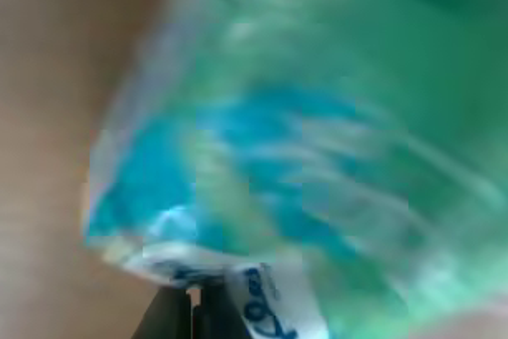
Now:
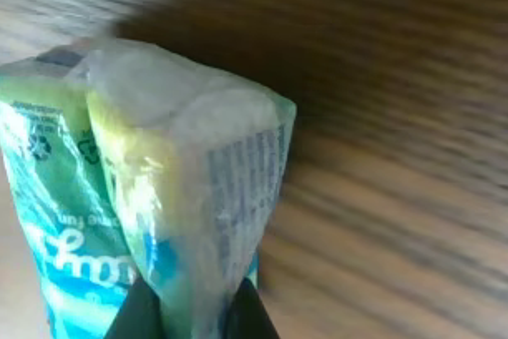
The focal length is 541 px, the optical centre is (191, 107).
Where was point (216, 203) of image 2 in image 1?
moved
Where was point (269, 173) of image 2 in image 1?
moved
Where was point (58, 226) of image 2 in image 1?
moved
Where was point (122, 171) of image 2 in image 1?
moved
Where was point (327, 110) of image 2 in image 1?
moved
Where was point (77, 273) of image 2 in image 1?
moved
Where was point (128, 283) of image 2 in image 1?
moved
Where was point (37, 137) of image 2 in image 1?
moved
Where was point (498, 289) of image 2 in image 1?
out of view
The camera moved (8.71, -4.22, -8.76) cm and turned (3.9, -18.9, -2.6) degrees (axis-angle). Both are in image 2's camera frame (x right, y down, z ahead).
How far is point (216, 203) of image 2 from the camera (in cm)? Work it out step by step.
Match in image 1: it moved, so can't triangulate
Depth by eye: about 7.3 cm
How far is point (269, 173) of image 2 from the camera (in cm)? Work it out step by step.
Match in image 1: it moved, so can't triangulate
Depth by eye: about 7.9 cm
